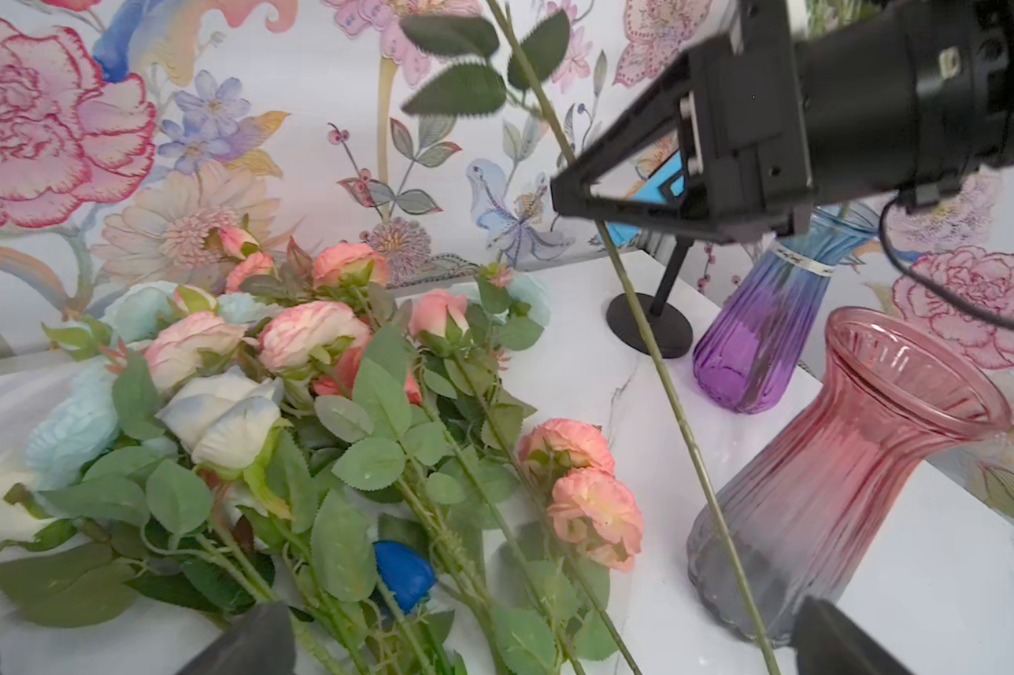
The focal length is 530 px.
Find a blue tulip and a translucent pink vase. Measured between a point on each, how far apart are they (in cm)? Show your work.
Blue tulip: at (408, 573), depth ≈ 31.4 cm
Translucent pink vase: at (907, 400), depth ≈ 26.0 cm
Offset in the image plane ≈ 27.9 cm
Depth offset = 31.4 - 26.0 = 5.4 cm
Distance = √(offset in the image plane² + depth offset²) = √(27.9² + 5.4²) = 28.4 cm
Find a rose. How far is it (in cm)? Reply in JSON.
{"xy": [313, 324], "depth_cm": 35.8}
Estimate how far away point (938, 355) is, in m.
0.324
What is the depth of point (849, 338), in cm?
32.7
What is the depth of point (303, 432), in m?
0.342
